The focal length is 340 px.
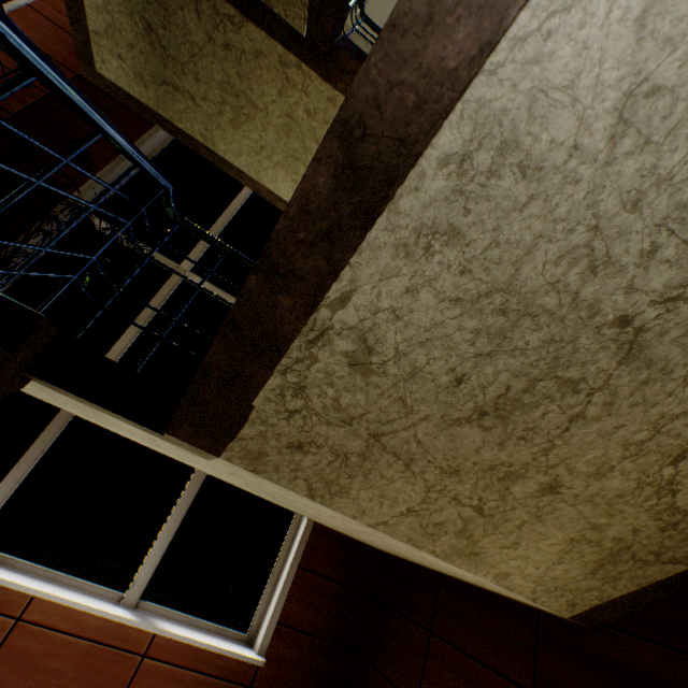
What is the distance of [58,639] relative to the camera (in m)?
2.72

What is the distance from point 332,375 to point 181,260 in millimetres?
3829

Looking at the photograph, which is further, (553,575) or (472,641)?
(472,641)

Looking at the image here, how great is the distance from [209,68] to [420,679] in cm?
615

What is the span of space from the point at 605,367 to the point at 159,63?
16.7ft

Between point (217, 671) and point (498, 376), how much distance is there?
377 centimetres

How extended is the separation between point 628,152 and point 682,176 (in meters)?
0.16

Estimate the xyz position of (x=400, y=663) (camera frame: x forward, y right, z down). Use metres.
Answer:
(3.10, 0.51, 2.88)

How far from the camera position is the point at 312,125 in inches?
149

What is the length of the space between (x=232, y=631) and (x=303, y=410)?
3367 mm

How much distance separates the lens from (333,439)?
1.40m

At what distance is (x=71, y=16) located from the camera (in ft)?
12.3

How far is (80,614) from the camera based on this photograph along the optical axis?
9.25ft

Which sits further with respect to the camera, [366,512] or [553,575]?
[553,575]

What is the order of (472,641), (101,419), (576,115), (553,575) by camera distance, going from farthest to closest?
(472,641), (101,419), (553,575), (576,115)

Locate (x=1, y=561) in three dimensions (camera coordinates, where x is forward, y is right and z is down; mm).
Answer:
(2830, -2817, 1791)

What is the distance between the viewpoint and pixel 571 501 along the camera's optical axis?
4.94ft

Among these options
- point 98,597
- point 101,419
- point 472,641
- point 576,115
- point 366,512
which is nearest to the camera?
point 576,115

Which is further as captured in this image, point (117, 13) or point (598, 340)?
point (117, 13)

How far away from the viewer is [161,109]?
14.1ft

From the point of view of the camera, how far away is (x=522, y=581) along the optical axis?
1854 millimetres

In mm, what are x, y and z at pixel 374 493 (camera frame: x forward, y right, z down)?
(1560, 139, 680)

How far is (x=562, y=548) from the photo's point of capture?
1.69 metres
